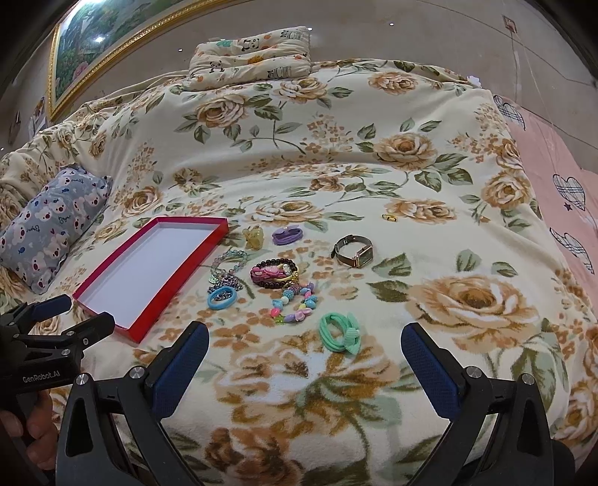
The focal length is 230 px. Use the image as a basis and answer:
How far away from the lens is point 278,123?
1.985 feet

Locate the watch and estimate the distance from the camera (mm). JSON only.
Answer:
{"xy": [353, 252], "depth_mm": 334}

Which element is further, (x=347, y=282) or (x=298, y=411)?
(x=347, y=282)

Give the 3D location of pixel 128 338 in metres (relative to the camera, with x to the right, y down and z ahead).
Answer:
(-0.229, 0.107, 0.223)

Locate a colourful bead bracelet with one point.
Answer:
[295,305]

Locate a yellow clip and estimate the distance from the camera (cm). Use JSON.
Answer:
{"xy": [253, 236], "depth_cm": 37.3}

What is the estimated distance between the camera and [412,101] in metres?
0.541

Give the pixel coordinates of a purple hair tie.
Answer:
(287,234)

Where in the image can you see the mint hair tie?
(339,333)

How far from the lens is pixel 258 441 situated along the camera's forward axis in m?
0.134

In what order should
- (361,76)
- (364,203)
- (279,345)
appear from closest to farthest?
1. (279,345)
2. (364,203)
3. (361,76)

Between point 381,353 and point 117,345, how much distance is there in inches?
12.04

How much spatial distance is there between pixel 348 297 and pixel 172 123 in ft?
2.477

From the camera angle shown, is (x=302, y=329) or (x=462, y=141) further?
(x=462, y=141)

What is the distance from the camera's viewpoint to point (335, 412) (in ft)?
0.498

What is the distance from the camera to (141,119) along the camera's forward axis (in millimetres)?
559

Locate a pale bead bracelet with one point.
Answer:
(228, 262)

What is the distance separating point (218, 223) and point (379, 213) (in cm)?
31.8

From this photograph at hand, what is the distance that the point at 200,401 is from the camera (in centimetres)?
15.9

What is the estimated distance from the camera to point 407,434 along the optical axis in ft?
0.408

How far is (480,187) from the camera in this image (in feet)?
1.473

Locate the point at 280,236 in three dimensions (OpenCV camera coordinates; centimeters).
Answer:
(-3.8, -3.3, 38.1)

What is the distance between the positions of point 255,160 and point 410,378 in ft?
2.160
